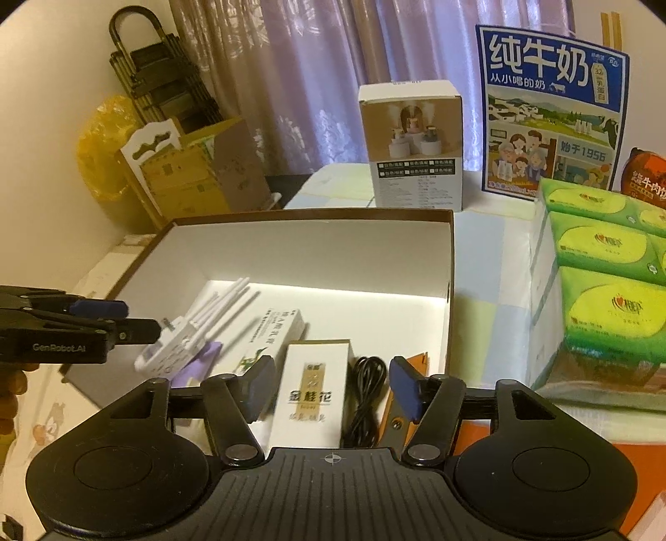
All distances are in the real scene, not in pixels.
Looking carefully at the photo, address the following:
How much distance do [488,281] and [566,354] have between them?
0.578 feet

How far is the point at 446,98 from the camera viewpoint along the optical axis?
0.318 meters

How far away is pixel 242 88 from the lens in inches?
54.76

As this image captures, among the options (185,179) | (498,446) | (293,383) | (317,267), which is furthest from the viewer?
(185,179)

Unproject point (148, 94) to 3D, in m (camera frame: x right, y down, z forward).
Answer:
(-0.957, -1.002, 1.172)

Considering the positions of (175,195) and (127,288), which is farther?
(175,195)

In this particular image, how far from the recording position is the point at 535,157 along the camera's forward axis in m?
0.370

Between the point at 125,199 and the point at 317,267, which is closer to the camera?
the point at 317,267

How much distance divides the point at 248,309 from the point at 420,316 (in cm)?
21.3

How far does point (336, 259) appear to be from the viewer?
1.104 ft

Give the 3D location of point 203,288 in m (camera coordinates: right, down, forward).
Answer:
(-0.193, 0.001, 0.439)

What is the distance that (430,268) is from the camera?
305 mm

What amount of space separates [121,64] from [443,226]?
5.732 ft

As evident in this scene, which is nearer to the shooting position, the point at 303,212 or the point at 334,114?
the point at 303,212

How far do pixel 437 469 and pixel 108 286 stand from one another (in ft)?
4.630

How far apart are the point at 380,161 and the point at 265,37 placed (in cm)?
132.7

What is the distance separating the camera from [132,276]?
12.51 inches

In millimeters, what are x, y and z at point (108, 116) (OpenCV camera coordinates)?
(-992, -758, 953)

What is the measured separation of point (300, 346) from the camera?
29.3 centimetres

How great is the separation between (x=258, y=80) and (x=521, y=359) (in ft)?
5.474

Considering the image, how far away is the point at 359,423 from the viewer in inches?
9.45

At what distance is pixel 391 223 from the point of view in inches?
10.97

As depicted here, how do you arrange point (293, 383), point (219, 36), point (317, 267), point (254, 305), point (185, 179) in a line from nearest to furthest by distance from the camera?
point (293, 383) < point (317, 267) < point (254, 305) < point (185, 179) < point (219, 36)
